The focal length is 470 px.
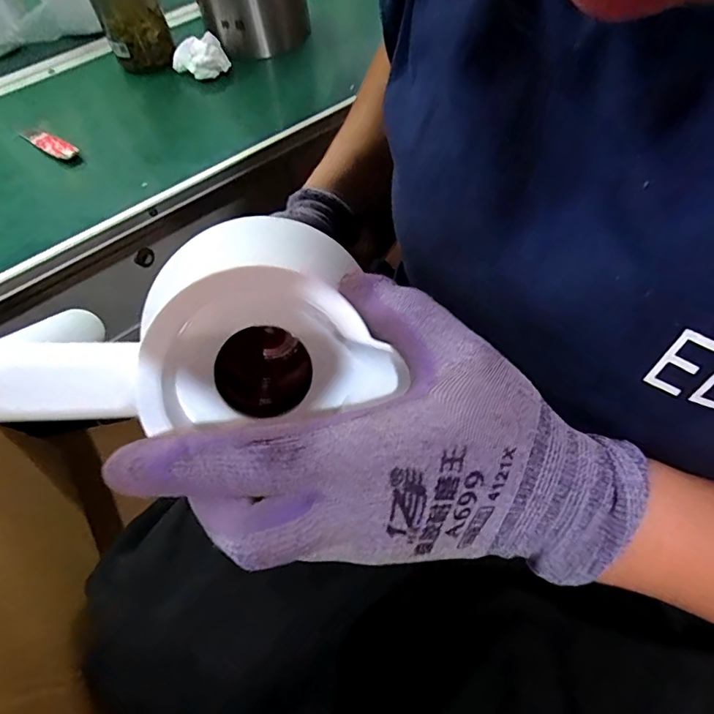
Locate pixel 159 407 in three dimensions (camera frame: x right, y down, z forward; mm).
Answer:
(-73, 19, 172)

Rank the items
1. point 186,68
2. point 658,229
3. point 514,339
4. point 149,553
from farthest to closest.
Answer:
point 186,68 → point 149,553 → point 514,339 → point 658,229

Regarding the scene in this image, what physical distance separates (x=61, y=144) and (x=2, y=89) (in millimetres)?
228

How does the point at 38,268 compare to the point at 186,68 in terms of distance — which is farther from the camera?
the point at 186,68

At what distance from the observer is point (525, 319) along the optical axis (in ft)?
0.667

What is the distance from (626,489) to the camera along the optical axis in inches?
6.62

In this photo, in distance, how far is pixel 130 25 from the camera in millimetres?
562

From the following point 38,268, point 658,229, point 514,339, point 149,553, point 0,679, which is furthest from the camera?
point 38,268

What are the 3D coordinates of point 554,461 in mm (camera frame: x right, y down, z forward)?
(71, 38, 169)

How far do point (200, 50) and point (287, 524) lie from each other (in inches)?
23.38

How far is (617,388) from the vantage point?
0.181 meters

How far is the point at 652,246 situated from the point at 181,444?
16.7cm

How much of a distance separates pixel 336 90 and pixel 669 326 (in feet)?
2.489

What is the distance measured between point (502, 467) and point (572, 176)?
11.3 centimetres

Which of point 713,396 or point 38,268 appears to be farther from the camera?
point 38,268

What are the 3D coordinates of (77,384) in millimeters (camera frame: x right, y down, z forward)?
(-103, 10, 174)

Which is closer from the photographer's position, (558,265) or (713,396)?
(713,396)

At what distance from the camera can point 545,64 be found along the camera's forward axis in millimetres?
180

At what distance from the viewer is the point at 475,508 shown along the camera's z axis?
0.163 meters

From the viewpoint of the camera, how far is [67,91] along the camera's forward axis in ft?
2.097

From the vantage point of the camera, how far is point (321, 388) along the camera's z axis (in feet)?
0.672

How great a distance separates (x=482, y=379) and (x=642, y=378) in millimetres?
62

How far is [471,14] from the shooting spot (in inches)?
7.60
